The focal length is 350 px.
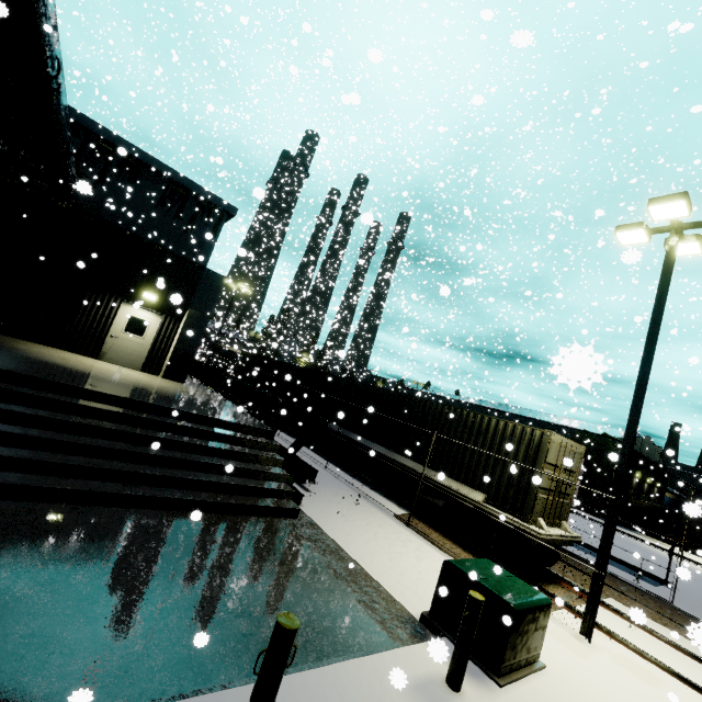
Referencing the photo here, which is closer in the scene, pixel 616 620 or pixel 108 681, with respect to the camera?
pixel 108 681

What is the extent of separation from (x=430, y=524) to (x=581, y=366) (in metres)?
12.8

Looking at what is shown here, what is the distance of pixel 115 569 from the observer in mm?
4770

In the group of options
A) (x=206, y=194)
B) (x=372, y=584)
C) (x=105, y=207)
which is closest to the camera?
(x=372, y=584)

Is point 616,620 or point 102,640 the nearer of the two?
point 102,640

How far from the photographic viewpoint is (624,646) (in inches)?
300

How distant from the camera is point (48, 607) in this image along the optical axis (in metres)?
3.85

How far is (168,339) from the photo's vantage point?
14.8 metres

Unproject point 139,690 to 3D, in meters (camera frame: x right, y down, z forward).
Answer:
(-1.98, 3.19, 3.29)

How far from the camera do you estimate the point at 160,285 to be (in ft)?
26.5

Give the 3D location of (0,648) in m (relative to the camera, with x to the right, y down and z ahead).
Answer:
(-3.24, 2.75, 3.24)

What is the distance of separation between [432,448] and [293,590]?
26.8 feet

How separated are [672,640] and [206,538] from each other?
11864 millimetres

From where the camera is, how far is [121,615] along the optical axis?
13.3 feet

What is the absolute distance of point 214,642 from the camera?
4.13 metres

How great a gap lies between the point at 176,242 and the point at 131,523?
28.2 metres

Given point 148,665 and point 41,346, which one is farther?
point 41,346

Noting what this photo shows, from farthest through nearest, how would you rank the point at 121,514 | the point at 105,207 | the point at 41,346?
the point at 105,207 > the point at 41,346 > the point at 121,514

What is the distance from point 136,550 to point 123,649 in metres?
1.92

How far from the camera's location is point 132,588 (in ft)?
14.9

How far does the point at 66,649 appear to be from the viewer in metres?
3.44

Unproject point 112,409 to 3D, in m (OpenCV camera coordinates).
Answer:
(-5.42, 1.33, 7.98)

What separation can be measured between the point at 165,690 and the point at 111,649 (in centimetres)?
74
